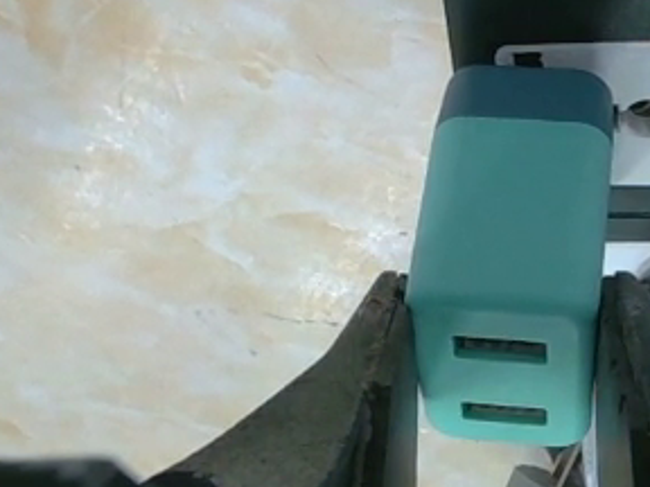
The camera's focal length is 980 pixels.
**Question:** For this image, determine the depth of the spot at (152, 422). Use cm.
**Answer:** 33.2 cm

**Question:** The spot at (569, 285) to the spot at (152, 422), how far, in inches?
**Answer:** 9.0 in

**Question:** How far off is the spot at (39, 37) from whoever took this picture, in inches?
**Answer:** 8.4 in

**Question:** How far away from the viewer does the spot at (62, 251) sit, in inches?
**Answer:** 10.6 in

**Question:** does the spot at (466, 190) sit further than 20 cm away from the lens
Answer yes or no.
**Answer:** no

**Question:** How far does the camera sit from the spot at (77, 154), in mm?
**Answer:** 240 mm

